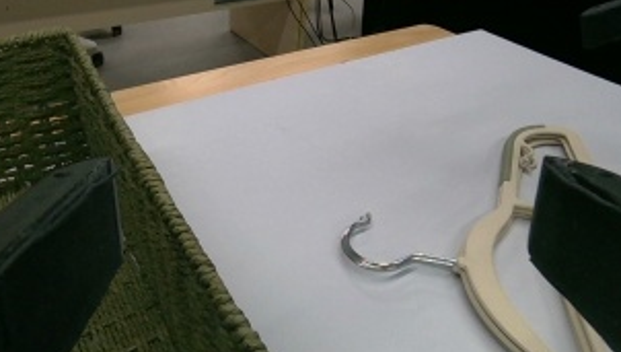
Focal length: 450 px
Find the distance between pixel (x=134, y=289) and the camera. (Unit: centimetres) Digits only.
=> 27.3
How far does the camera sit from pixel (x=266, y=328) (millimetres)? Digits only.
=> 267
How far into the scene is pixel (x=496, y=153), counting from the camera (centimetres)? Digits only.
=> 44.2
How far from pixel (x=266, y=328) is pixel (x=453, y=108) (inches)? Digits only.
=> 13.5
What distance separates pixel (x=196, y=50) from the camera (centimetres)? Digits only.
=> 194.6
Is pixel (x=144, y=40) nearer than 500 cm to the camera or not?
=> Yes
